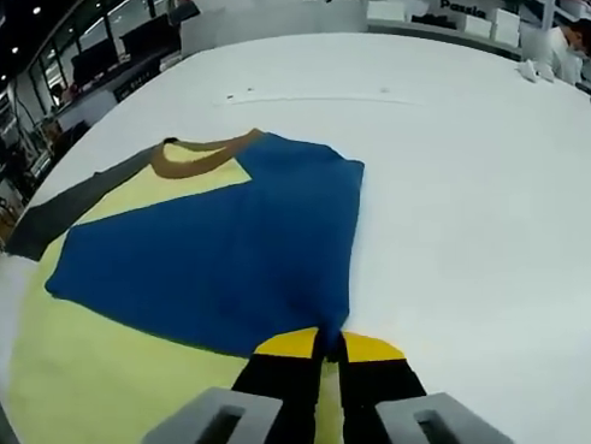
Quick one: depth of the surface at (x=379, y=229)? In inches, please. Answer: Estimated at 6.3 in.
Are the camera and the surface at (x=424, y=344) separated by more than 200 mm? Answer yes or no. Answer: No.
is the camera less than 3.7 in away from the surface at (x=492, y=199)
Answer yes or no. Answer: No.
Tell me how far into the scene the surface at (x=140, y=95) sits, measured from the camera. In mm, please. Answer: Maybe 535 mm.
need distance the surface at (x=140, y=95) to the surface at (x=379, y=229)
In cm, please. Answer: That's roughly 70.4 cm.
